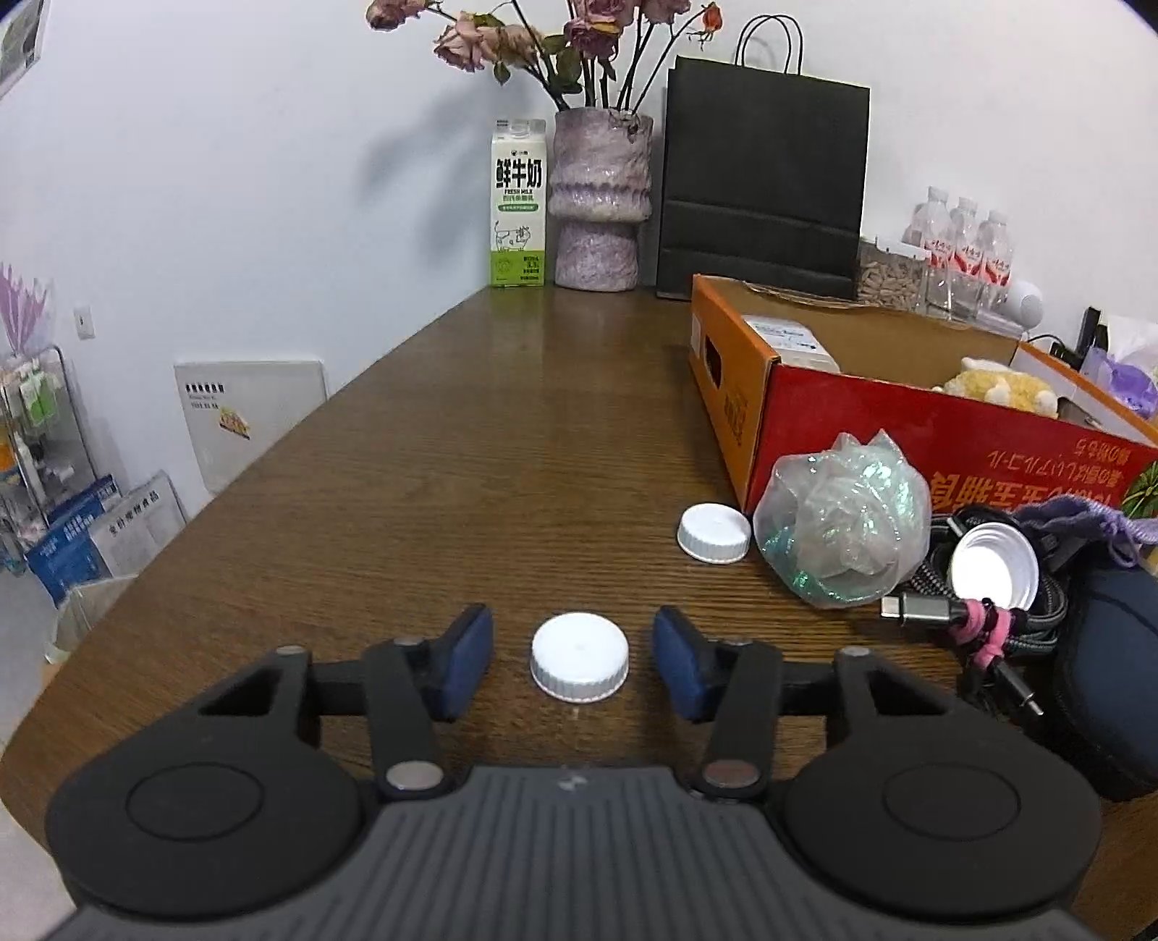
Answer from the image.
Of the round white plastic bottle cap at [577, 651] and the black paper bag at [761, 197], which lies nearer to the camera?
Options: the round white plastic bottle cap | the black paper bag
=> the round white plastic bottle cap
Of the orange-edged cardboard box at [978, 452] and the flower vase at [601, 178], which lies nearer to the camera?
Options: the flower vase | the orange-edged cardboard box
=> the orange-edged cardboard box
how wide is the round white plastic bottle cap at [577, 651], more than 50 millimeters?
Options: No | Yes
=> No
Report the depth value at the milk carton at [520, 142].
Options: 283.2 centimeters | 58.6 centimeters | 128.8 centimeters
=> 58.6 centimeters
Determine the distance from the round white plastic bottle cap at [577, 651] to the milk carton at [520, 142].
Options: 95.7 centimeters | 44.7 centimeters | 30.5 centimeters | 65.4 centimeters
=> 65.4 centimeters
